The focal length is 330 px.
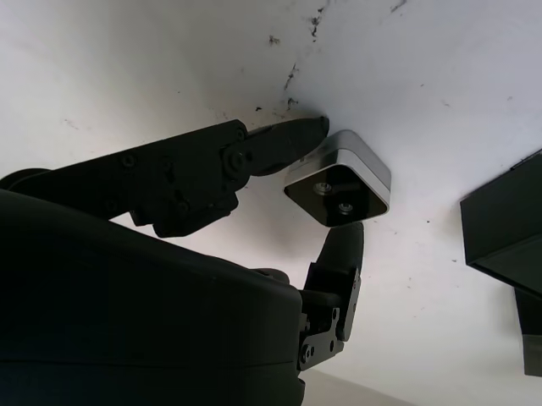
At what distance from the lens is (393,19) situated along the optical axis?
0.376 ft

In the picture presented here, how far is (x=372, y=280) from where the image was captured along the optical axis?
27.6 cm

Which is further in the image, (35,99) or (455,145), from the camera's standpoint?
(35,99)

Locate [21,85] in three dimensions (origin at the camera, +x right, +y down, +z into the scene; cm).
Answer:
(-14.8, -6.9, 19.0)

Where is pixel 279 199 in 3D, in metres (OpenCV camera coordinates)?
(0.001, -0.003, 0.216)

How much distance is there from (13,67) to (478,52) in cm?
22.6

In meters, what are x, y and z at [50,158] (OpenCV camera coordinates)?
(-0.169, -0.034, 0.245)

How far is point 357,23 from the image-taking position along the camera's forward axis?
119mm

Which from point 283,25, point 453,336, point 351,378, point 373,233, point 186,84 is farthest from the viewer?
point 351,378

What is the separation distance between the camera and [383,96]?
13.9 centimetres

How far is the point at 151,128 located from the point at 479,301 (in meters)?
0.271

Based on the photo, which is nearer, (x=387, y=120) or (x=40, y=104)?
(x=387, y=120)

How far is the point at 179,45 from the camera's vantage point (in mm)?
144

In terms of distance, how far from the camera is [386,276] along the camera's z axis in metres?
0.264

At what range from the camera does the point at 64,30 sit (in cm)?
15.3

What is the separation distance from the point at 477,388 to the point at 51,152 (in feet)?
1.885

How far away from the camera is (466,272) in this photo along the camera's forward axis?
232mm

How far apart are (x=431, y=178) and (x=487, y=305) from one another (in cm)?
16.1

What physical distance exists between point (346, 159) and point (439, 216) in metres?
0.080

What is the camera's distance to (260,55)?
0.138 meters

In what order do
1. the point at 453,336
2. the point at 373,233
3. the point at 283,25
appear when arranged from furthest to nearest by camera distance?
the point at 453,336, the point at 373,233, the point at 283,25

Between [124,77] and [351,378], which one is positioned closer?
[124,77]

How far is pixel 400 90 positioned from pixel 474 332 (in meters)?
0.279
